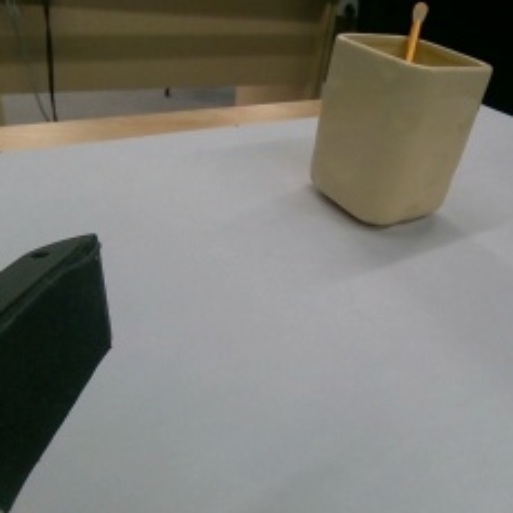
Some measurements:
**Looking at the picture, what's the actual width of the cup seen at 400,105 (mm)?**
97 mm

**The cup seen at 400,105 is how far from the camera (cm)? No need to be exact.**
28 cm

